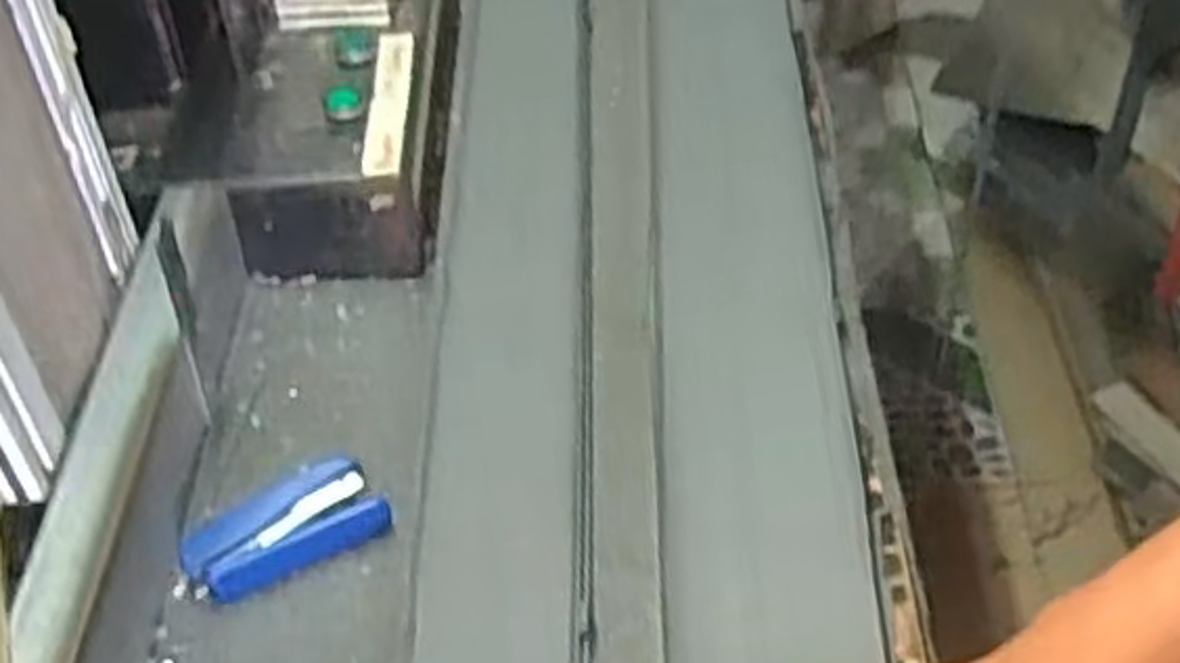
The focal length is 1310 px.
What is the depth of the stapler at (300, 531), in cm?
71.4
